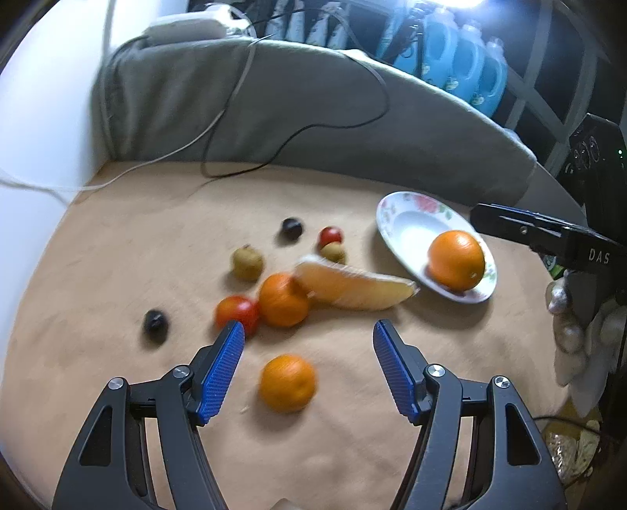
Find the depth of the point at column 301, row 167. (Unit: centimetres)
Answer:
~34.9 centimetres
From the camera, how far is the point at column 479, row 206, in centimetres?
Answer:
~11.6 centimetres
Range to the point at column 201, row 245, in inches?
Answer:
~8.5 inches
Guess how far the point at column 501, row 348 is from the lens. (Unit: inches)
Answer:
~7.6 inches
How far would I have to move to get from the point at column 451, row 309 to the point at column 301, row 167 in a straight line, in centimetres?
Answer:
~28.3 centimetres
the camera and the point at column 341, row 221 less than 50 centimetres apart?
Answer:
yep
